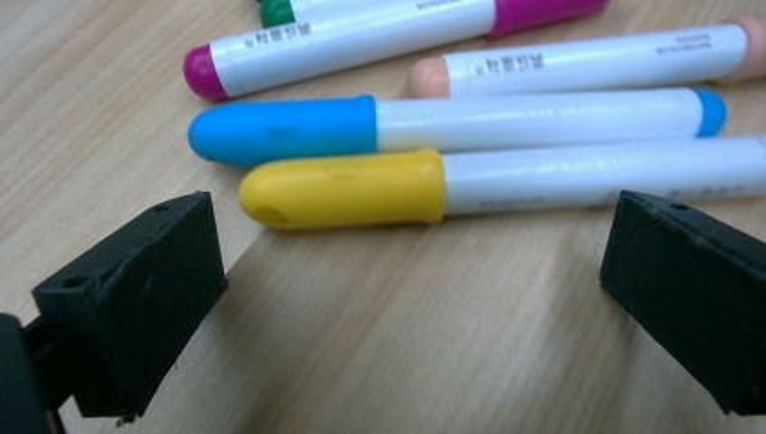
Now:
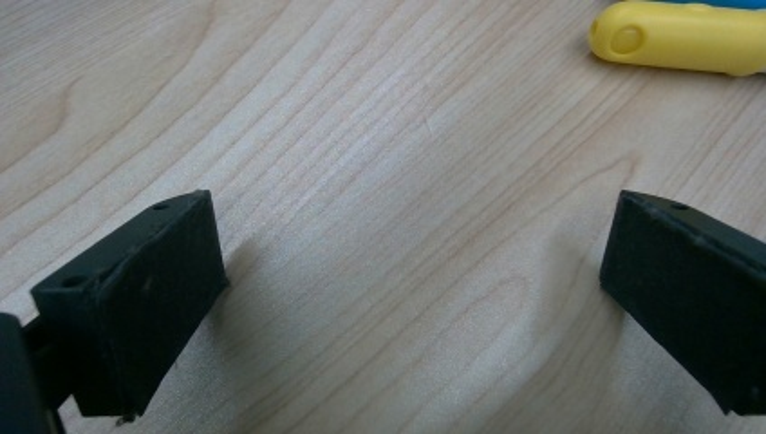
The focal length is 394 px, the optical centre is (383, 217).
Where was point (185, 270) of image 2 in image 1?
on the gripper
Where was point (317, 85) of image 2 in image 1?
out of view
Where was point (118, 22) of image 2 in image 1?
out of view
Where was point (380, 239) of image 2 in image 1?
out of view
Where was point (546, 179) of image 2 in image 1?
hidden
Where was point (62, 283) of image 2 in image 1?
on the gripper
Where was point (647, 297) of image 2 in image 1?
on the gripper
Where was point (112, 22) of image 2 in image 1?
out of view
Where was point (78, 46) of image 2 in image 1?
out of view
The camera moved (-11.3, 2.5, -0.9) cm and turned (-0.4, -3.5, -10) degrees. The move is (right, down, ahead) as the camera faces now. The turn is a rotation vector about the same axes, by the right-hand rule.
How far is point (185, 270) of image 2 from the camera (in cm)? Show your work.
Same point in image 1: it moves with the camera, so can't triangulate
Depth by eye ~ 6.9 cm
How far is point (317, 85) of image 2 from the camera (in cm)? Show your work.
Same point in image 1: out of view, so can't triangulate
Depth by eye ~ 11.6 cm
